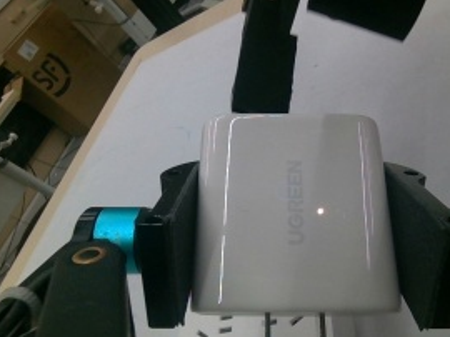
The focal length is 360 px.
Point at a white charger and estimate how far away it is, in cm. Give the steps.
Position in the image: (294, 256)
Edges: (295, 115), (295, 312)
Size in the image = 312 - 115 = 197 px
True size: about 4.7 cm
Depth = focal length * true size / size in the image = 360 * 4.7 / 197 = 8.6 cm
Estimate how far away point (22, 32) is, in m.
1.75
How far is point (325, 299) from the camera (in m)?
0.08
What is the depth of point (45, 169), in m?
2.05
